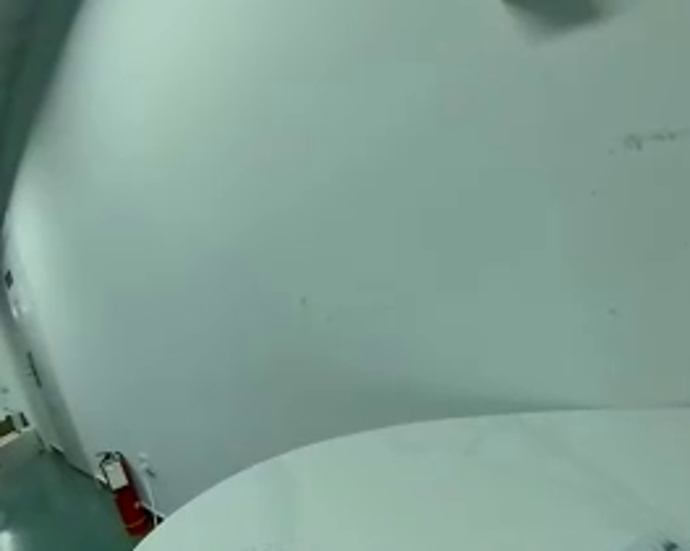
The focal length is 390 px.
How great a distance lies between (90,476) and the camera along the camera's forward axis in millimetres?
2365

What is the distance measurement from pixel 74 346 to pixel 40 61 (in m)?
1.380

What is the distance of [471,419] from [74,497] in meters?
2.857

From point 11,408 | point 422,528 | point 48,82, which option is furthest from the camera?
point 11,408

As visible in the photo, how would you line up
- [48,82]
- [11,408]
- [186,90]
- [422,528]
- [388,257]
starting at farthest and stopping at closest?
[11,408] → [48,82] → [186,90] → [388,257] → [422,528]

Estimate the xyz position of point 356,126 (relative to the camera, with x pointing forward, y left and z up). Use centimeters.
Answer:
(62.0, -2.2, 22.9)

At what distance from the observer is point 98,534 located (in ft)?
5.146

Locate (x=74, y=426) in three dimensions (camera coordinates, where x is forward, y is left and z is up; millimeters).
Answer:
(2143, 1827, -971)

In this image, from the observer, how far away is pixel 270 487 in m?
0.469

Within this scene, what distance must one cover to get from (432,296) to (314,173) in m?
0.282

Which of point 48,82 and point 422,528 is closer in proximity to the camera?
point 422,528

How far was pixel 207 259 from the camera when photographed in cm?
90.1

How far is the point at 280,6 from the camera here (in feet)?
2.143

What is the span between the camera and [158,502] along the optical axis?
146.5 centimetres

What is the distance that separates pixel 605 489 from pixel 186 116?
97.9 centimetres

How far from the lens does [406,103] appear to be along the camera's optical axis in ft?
1.863

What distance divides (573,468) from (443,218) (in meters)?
0.354

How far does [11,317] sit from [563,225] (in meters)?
4.076

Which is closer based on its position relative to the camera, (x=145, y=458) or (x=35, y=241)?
(x=145, y=458)

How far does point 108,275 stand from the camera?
1273 millimetres

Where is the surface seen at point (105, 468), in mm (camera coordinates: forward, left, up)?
(1504, 1132, -894)

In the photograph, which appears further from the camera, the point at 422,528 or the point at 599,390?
the point at 599,390

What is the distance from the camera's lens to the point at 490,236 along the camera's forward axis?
534 mm
